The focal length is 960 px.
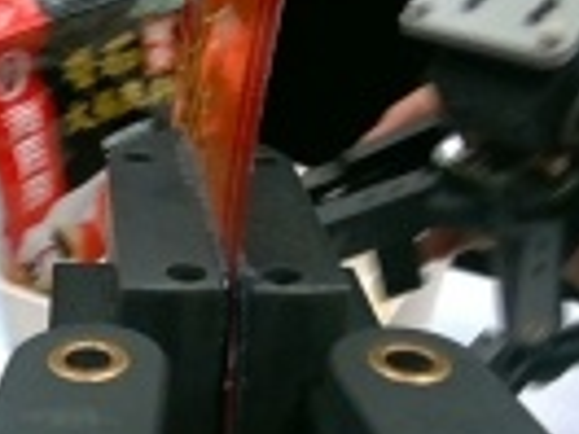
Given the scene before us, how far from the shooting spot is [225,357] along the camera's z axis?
90 millimetres

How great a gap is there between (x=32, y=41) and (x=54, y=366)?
1.368 ft

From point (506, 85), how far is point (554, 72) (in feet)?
0.054

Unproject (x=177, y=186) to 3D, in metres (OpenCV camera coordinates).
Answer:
(-0.013, -0.004, 0.113)

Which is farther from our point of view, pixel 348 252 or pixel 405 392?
pixel 348 252

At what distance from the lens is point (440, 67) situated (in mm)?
327

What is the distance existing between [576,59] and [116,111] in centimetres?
29.3

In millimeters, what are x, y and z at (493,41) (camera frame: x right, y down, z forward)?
(59, -52, 299)

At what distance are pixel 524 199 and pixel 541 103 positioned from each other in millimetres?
30

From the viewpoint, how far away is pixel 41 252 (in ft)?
1.664

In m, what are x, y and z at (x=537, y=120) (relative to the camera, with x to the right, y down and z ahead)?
(0.073, -0.029, 0.304)

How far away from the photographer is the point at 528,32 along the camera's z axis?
295 mm

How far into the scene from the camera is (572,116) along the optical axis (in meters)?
0.301

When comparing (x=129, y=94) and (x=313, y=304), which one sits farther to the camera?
(x=129, y=94)

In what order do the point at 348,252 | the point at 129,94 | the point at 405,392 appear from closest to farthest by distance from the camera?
the point at 405,392, the point at 348,252, the point at 129,94

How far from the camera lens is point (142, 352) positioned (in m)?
0.078

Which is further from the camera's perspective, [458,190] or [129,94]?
[129,94]

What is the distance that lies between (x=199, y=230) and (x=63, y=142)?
420 mm

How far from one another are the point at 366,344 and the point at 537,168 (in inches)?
9.58

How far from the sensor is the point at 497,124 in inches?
12.42

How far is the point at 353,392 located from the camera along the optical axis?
0.249 ft

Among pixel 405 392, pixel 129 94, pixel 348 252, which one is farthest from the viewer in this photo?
pixel 129 94

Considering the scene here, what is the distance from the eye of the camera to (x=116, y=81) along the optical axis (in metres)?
0.524
